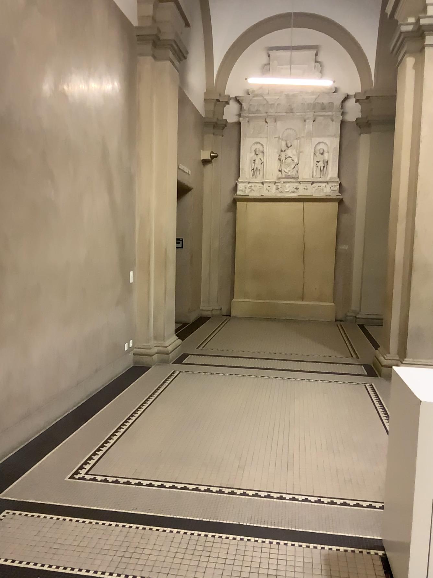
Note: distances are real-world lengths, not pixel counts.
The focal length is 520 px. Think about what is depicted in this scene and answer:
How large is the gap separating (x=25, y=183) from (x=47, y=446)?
2.01m

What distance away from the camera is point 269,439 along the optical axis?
4.24m

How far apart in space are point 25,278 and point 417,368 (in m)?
2.90

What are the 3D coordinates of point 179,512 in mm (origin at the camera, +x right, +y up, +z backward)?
(-223, -1330, -3088)

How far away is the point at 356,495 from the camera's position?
3327 millimetres

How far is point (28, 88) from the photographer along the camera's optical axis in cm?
394

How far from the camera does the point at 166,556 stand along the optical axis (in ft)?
8.70

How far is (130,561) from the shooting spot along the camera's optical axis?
2.61 metres

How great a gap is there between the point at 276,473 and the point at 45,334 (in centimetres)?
219

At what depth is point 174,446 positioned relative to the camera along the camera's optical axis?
406 centimetres

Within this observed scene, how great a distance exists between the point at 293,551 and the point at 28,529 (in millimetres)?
1456

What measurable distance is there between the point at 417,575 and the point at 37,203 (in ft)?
11.6

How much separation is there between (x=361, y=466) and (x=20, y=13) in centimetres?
415

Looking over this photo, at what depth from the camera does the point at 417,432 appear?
7.05ft

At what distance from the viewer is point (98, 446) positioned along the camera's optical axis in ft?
13.2

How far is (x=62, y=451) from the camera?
12.8ft

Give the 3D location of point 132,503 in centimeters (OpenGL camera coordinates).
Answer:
(-52, -132, -320)

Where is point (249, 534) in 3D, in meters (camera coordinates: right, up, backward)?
(0.18, -1.35, -2.86)
